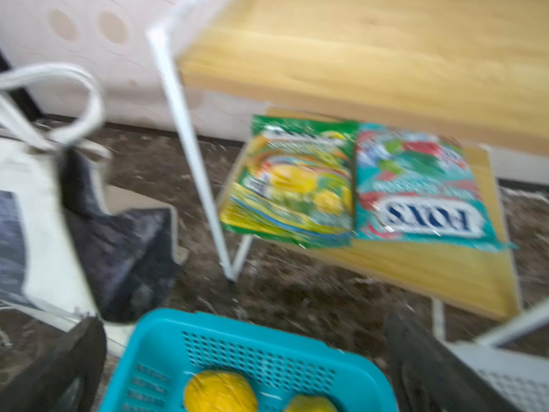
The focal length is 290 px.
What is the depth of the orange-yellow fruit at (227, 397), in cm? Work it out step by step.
Physical size ≈ 7.9 cm
Edges: (183, 397), (255, 397)
Apparent size = 255 - 183 = 72 px
Distance from the camera = focal length * physical size / apparent size = 290 * 7.9 / 72 = 31.8 cm
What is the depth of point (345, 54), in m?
0.19
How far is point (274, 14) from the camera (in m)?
0.24
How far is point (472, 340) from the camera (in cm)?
37.2
